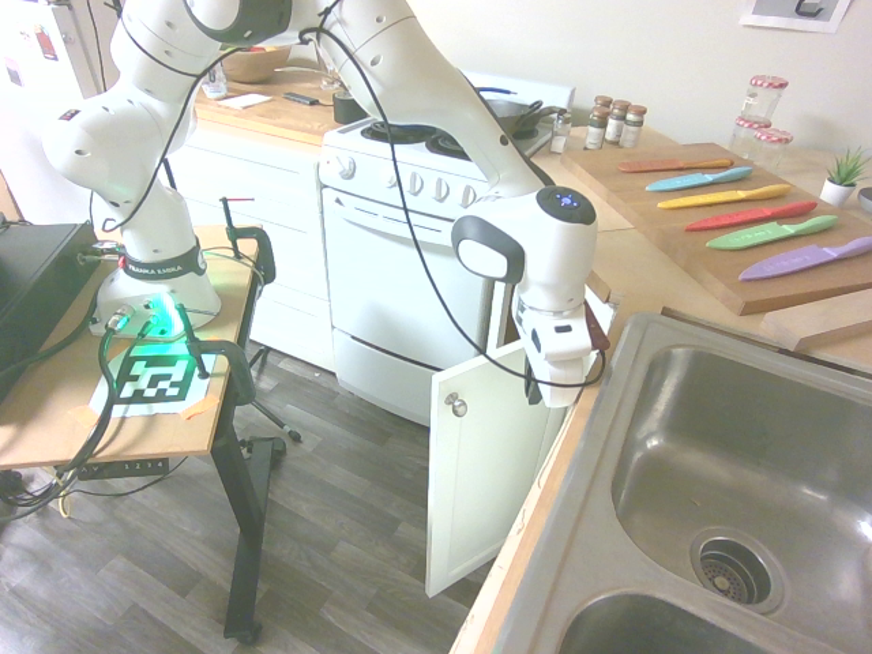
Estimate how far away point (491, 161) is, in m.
0.71
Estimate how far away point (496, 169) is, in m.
0.71
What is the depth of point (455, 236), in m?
0.66
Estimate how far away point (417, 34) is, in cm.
58.2
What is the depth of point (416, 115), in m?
0.63
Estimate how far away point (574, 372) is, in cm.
66.0
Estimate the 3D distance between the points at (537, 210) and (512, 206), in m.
0.04
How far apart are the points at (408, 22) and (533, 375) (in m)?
0.47
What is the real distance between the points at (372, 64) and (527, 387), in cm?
48.6
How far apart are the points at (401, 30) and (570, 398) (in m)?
0.47
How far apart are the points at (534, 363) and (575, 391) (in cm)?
7.8
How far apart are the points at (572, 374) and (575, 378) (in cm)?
0.7
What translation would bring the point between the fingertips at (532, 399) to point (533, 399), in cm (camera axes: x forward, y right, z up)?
-1.8, -0.1, 0.2
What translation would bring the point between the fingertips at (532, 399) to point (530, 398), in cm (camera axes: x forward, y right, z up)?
-2.2, -0.6, 0.5
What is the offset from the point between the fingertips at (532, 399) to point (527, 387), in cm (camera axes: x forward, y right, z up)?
-2.6, -1.1, 2.2
